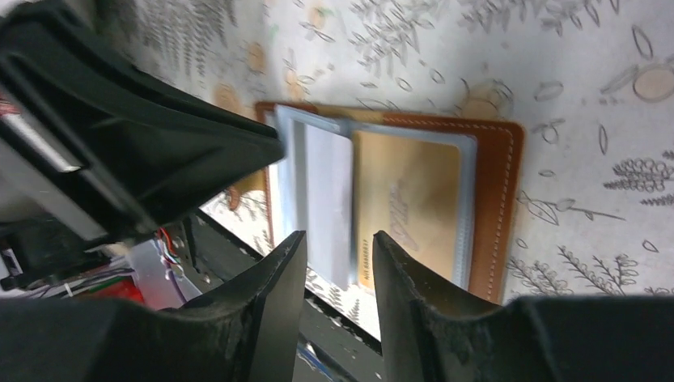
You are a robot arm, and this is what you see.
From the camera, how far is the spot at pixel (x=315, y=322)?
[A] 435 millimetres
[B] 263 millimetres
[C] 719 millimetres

B

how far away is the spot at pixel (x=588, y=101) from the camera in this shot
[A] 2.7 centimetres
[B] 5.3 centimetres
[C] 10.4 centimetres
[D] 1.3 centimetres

C

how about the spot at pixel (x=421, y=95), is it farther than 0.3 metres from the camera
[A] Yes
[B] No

B

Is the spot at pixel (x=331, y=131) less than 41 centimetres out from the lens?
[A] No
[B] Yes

B

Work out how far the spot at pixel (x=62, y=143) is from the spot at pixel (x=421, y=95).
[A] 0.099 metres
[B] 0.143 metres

B

